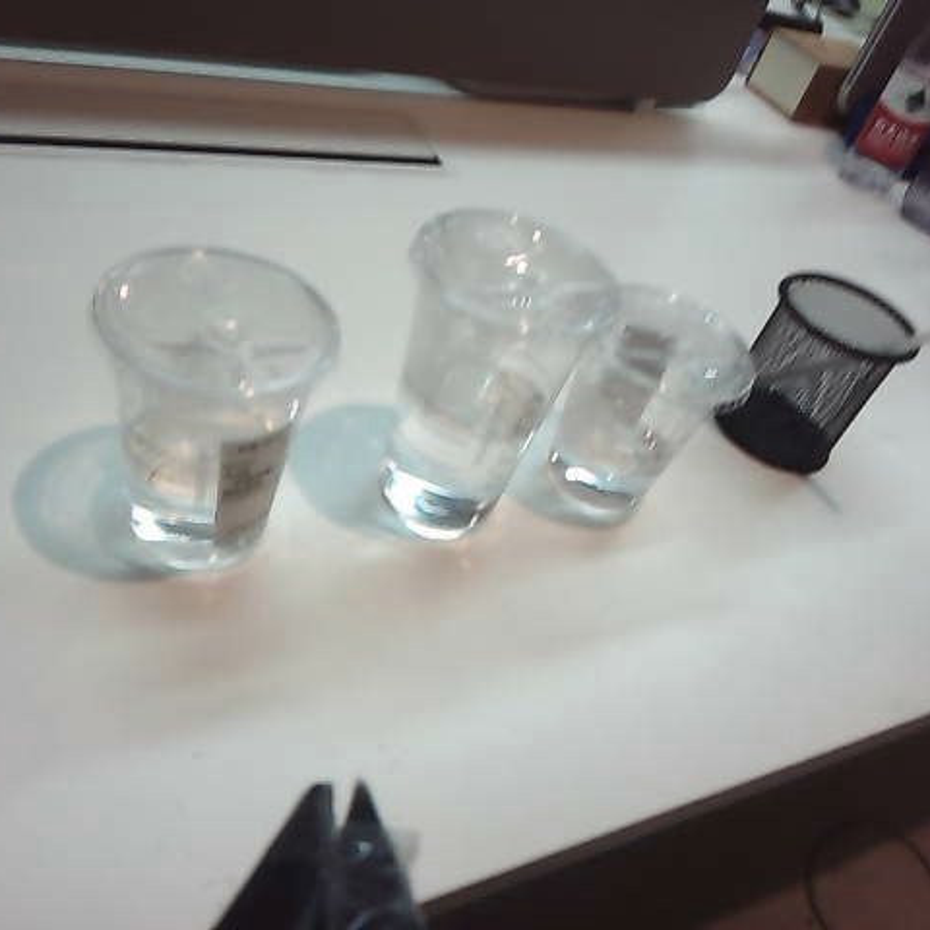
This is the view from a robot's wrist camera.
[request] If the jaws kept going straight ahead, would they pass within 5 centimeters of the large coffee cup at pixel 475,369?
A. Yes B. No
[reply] B. No
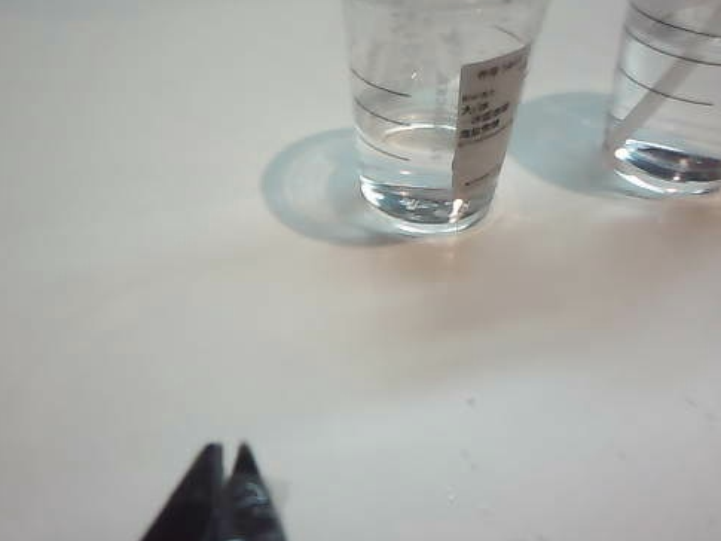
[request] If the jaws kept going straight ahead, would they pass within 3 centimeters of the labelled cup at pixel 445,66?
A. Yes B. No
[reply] B. No
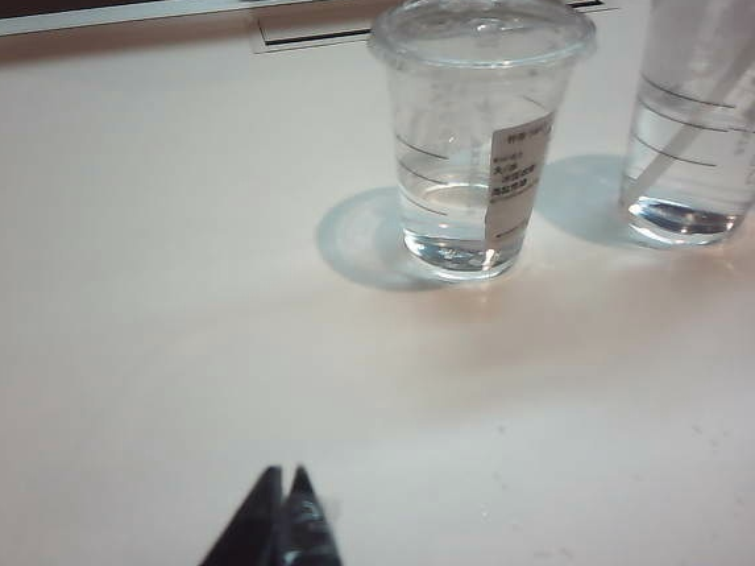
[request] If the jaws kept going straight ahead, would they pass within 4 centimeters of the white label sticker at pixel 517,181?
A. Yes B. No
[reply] B. No
